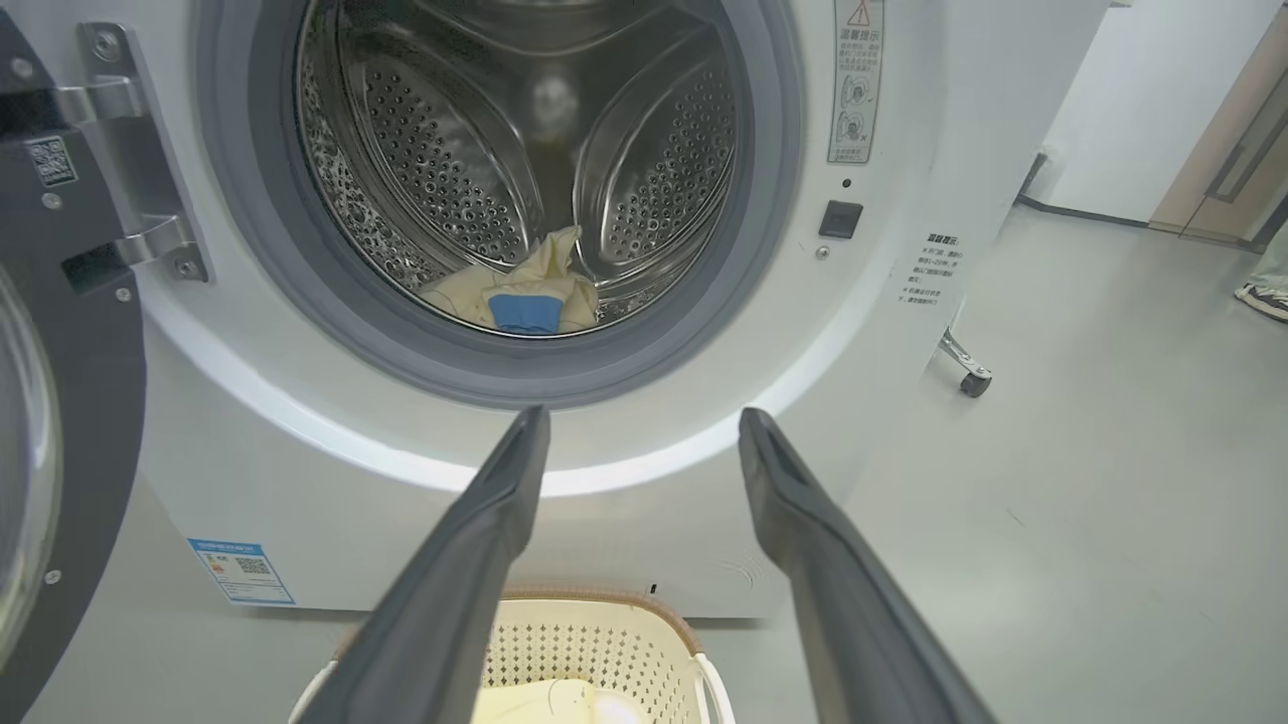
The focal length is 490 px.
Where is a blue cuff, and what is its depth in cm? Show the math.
Location: (519, 305)
Edges: (493, 314), (559, 315)
Apparent size = sqrt((559 - 493)^2 + (315 - 314)^2) = 66 px
Actual size: about 5.9 cm
Depth = focal length * actual size / apparent size = 490 * 5.9 / 66 = 43.8 cm
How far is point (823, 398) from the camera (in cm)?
35.8
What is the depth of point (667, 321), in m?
0.348
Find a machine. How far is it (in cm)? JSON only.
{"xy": [301, 483], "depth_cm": 37.3}
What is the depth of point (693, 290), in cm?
33.9
